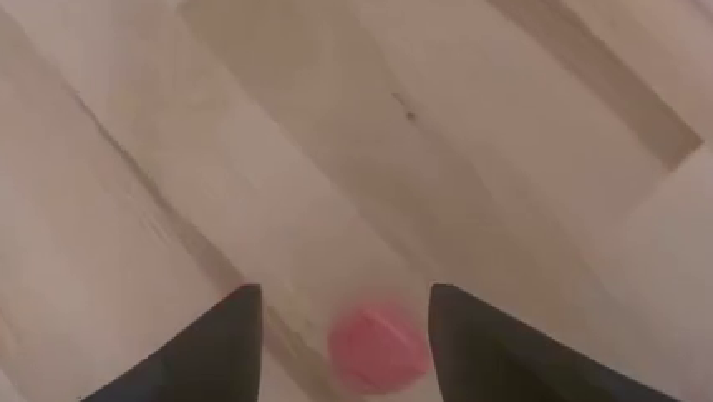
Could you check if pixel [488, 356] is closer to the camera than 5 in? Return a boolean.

True

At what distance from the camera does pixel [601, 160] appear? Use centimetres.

Approximately 18.0 cm.

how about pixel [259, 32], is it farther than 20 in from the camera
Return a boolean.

False

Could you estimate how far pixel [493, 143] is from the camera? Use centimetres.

Approximately 18.1 cm.

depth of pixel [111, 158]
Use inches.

Approximately 7.3 in.

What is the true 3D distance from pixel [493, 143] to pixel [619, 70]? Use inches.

Approximately 1.8 in.

